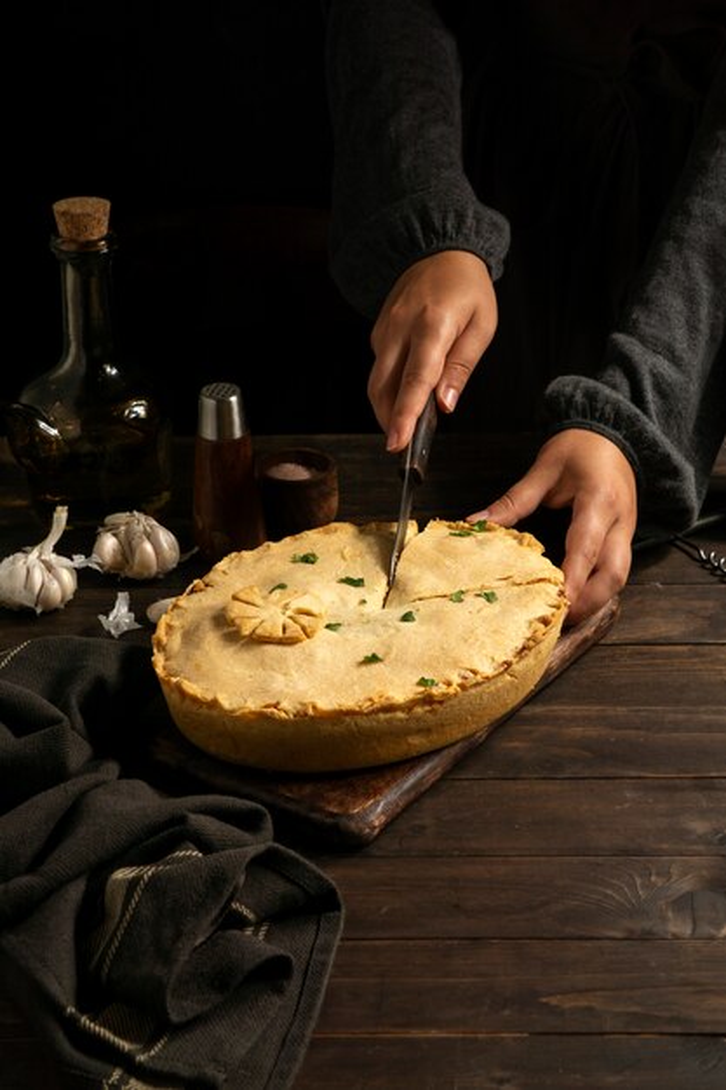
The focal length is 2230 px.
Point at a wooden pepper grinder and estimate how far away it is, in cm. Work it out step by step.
Pixel: (225, 476)
Endpoints: (220, 383), (227, 554)
Size in the image = sqrt((227 - 220)^2 + (554 - 383)^2) = 171 px
Actual size ≈ 13.1 cm
Depth = focal length * actual size / size in the image = 2230 * 13.1 / 171 = 170.8 cm
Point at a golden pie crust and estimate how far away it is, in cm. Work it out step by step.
Pixel: (359, 645)
Endpoints: (161, 683), (564, 603)
Size in the image = sqrt((564 - 161)^2 + (683 - 603)^2) = 411 px
Actual size ≈ 27.6 cm
Depth = focal length * actual size / size in the image = 2230 * 27.6 / 411 = 149.8 cm
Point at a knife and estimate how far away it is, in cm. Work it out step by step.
Pixel: (413, 477)
Endpoints: (389, 592), (432, 390)
Size in the image = sqrt((432 - 389)^2 + (592 - 390)^2) = 207 px
Actual size ≈ 15.3 cm
Depth = focal length * actual size / size in the image = 2230 * 15.3 / 207 = 164.8 cm
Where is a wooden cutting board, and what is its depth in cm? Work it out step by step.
Pixel: (349, 789)
Endpoints: (171, 786), (610, 625)
Size in the image = sqrt((610 - 171)^2 + (786 - 625)^2) = 468 px
Actual size ≈ 30.3 cm
Depth = focal length * actual size / size in the image = 2230 * 30.3 / 468 = 144.4 cm
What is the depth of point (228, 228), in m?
2.32
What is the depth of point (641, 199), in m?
1.96
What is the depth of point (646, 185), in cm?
196.1
